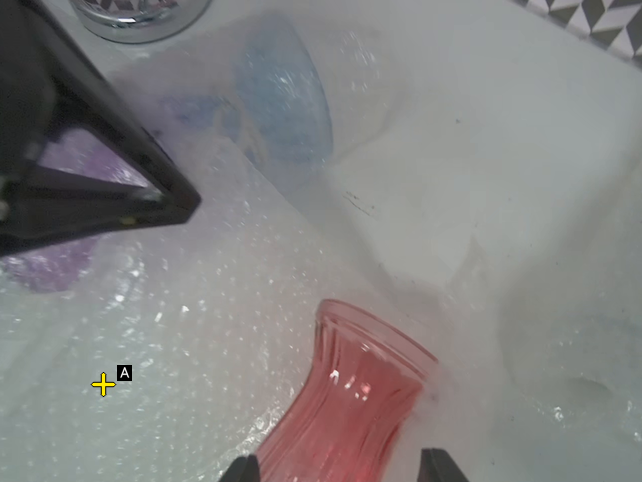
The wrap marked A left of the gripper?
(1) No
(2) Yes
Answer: 2
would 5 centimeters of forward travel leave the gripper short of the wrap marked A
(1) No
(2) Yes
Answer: 2
